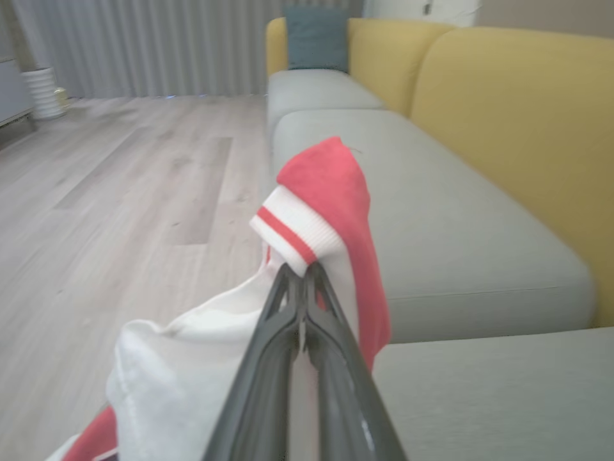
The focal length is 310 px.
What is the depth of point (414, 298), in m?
0.498
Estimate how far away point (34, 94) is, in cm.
232.8
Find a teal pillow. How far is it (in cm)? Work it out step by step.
Pixel: (317, 24)
Edge pixels: (287, 39), (346, 39)
Size in the image = 346 - 287 = 59 px
Physical size ≈ 43.2 cm
Depth = focal length × physical size / size in the image = 310 × 43.2 / 59 = 227.0 cm
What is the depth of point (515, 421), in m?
0.300
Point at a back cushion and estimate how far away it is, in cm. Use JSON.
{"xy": [570, 113], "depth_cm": 63.3}
